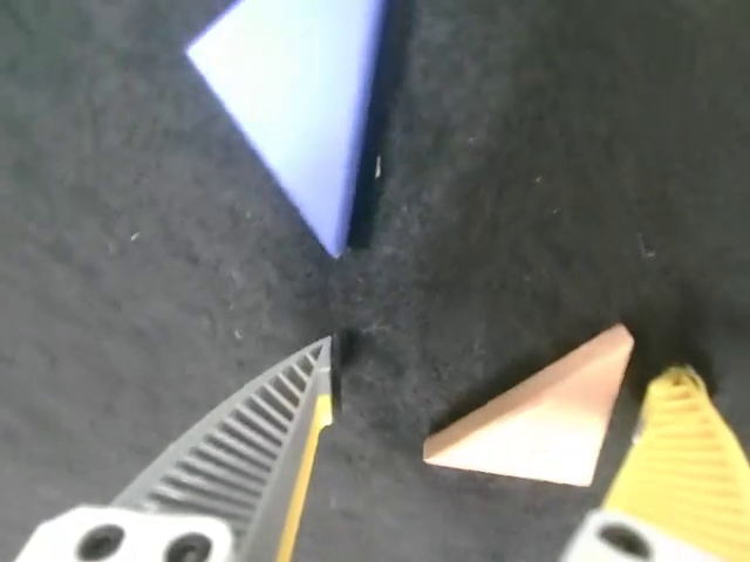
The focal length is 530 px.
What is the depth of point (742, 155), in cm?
9.2
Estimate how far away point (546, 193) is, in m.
0.101
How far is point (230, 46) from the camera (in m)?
0.097
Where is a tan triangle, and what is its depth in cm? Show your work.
Location: (540, 432)
Edge pixels: (519, 384), (580, 485)
Span in pixels = sqrt((580 - 519)^2 + (485 - 384)^2) = 118 px
True span: about 2.7 cm
Depth = focal length * true span / span in pixels = 530 * 2.7 / 118 = 12.1 cm
